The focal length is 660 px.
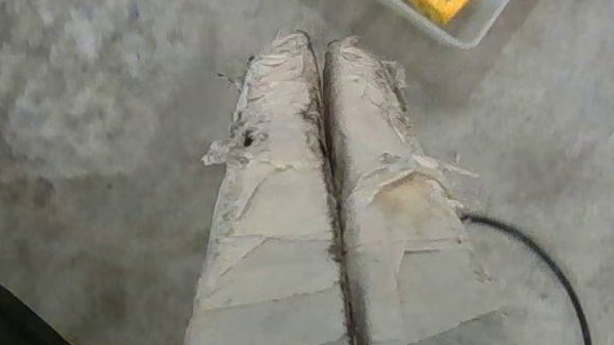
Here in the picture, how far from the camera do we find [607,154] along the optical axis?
567mm

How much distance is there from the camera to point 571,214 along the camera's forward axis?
0.57m

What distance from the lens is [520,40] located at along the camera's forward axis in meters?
0.56

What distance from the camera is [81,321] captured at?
1.913 feet

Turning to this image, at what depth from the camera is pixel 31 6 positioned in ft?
1.86

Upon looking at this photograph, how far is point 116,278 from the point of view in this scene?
0.58 m

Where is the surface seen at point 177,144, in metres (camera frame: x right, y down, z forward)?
(-0.114, -0.025, 0.572)

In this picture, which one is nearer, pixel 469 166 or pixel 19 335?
pixel 19 335

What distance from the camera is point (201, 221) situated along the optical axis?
0.58 m

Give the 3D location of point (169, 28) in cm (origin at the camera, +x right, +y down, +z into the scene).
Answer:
(-12.2, -12.7, 56.5)

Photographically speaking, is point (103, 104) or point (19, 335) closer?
point (19, 335)

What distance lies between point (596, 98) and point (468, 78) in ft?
0.35

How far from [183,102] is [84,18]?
11.7cm

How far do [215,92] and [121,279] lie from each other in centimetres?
18.3

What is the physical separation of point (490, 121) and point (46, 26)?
397mm

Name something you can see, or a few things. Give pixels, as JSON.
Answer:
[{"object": "black cable", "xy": [576, 302]}]

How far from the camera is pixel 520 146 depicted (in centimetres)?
56.7
